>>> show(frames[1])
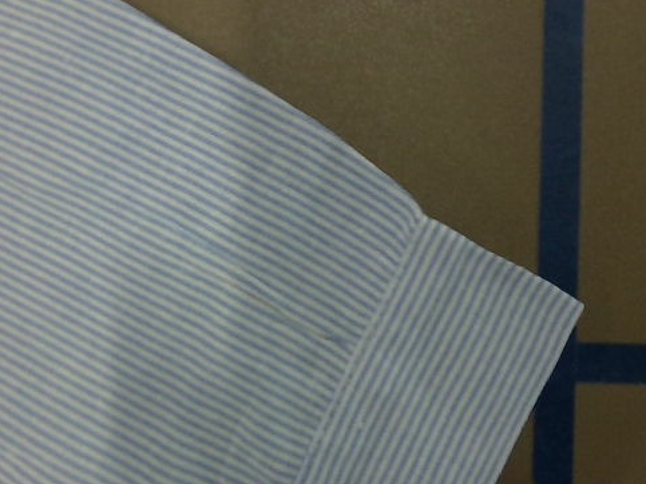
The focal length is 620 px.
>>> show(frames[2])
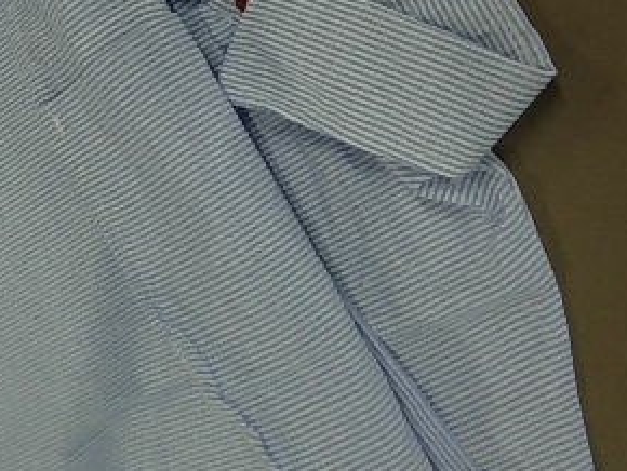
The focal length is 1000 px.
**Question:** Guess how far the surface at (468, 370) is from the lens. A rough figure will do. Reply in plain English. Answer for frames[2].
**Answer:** Roughly 36 cm from the viewpoint.

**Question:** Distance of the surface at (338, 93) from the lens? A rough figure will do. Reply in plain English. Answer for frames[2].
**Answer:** Roughly 34 cm.

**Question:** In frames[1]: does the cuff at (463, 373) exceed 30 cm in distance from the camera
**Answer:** Nope

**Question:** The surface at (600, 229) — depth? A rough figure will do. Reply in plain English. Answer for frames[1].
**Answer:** The depth is 15 cm.

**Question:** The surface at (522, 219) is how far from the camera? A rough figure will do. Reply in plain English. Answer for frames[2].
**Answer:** Around 34 cm.

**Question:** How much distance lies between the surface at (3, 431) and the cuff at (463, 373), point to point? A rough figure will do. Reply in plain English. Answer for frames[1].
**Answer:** Close to 11 cm.

